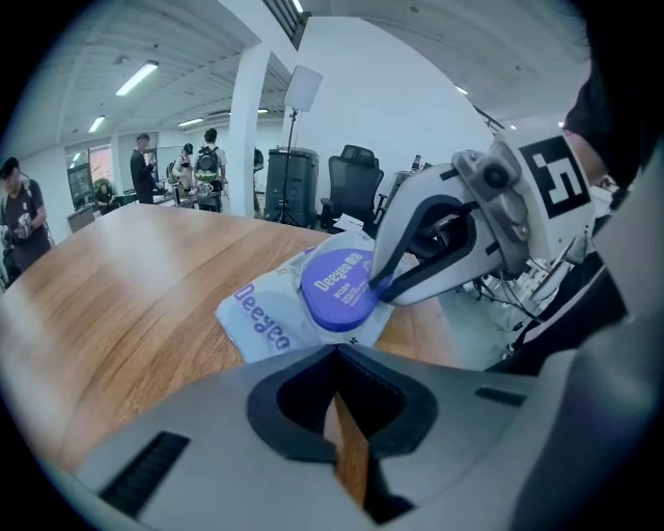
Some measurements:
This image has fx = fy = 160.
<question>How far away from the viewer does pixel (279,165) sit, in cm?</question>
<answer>157.8 cm</answer>
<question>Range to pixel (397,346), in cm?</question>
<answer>13.3 cm</answer>
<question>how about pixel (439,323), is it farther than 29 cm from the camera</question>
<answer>no</answer>
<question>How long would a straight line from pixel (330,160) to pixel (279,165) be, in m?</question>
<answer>0.641 m</answer>
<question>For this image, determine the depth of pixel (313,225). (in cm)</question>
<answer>226.4 cm</answer>
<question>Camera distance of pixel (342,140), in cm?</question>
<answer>192.4 cm</answer>
